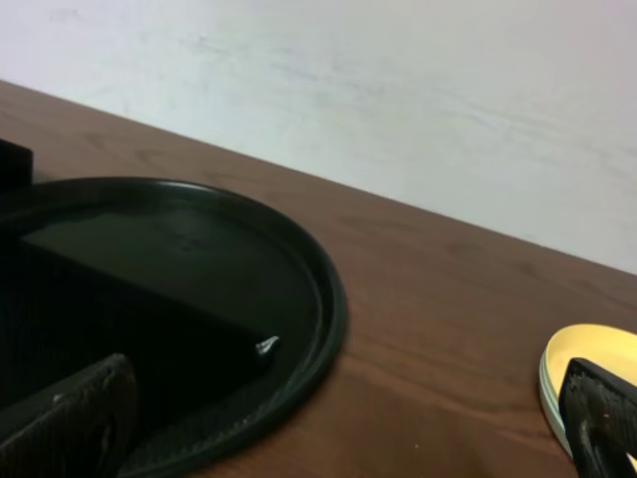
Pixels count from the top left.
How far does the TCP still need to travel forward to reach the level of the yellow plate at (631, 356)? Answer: 238 millimetres
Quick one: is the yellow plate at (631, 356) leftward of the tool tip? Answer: no
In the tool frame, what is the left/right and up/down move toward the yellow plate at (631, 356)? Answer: 260 millimetres to the right; 188 millimetres down
